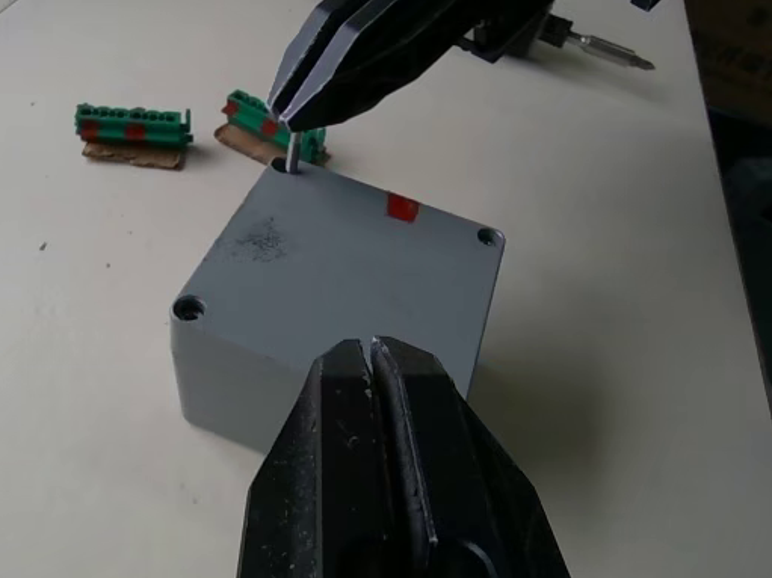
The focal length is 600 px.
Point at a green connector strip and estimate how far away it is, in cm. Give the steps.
Pixel: (138, 126)
Edge pixels: (75, 124), (190, 129)
Apparent size = sqrt((190 - 75)^2 + (129 - 124)^2) = 115 px
True size: about 4.7 cm
Depth = focal length * true size / apparent size = 600 * 4.7 / 115 = 24.5 cm
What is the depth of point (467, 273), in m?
0.17
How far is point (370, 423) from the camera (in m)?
0.07
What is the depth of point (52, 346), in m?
0.20
